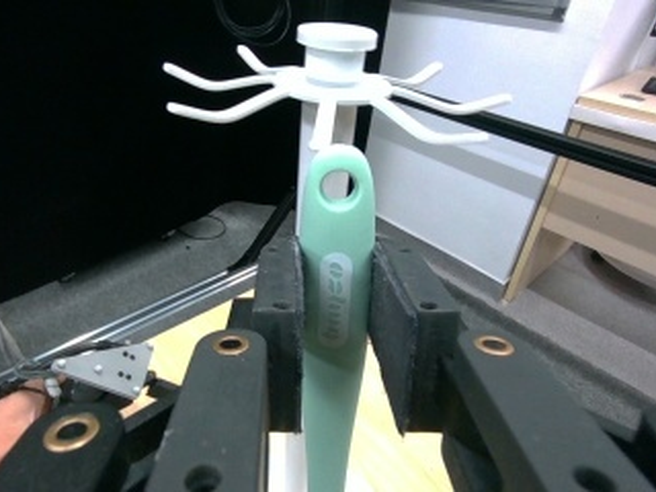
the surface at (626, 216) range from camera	1298 mm.
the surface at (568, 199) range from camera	1390 mm.
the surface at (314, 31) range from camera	142 mm.
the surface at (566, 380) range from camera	1382 mm.
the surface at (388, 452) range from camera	491 mm.
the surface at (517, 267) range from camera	1570 mm.
